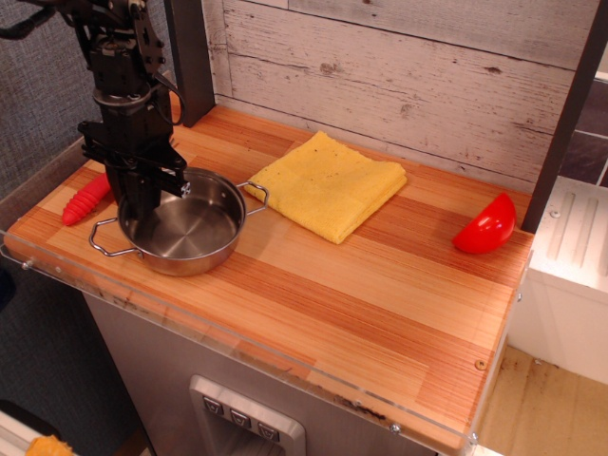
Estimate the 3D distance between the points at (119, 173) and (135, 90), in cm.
7.7
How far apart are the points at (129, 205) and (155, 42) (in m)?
0.141
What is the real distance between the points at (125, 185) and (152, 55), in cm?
11.4
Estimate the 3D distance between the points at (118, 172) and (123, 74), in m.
0.088
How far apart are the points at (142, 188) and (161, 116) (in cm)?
5.7
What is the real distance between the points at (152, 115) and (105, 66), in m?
0.052
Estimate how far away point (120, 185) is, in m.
0.459
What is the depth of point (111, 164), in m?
0.447
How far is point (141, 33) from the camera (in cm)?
37.4
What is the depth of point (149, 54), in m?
0.395
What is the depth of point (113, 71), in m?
0.390
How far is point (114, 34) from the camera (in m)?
0.400
